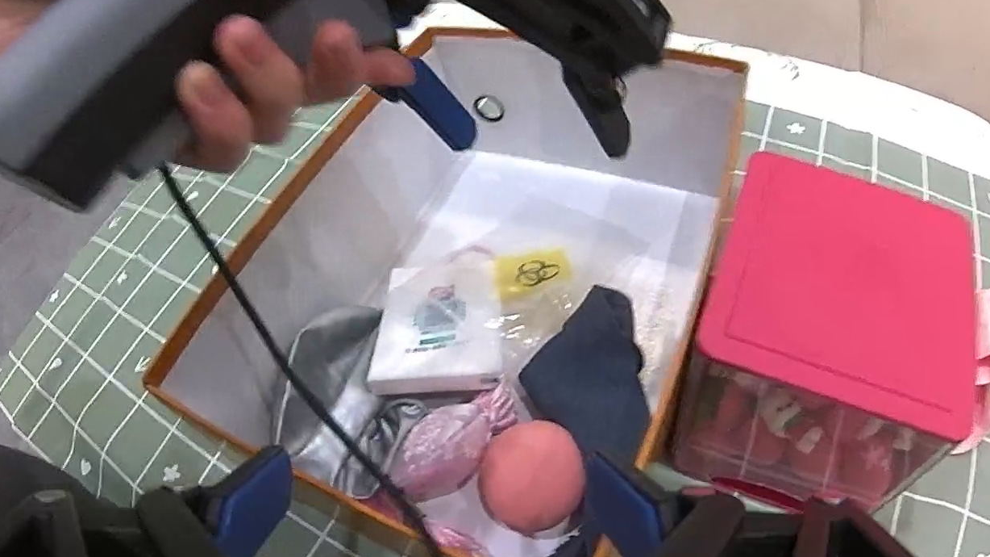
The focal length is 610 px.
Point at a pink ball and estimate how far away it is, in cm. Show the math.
Pixel: (533, 479)
Edge pixels: (508, 527), (558, 426)
Size in pixels = √((558 - 508)² + (527 - 426)²) = 113 px
Actual size ≈ 5.4 cm
Depth = focal length × actual size / size in pixels = 610 × 5.4 / 113 = 29.2 cm
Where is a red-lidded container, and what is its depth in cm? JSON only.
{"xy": [846, 297], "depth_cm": 19.4}
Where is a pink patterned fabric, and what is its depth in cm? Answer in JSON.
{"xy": [447, 446], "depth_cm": 29.1}
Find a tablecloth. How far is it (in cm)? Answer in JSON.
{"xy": [80, 289], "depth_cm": 49.8}
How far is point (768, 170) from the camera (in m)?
0.237
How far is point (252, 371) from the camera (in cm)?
31.5
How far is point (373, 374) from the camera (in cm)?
31.7
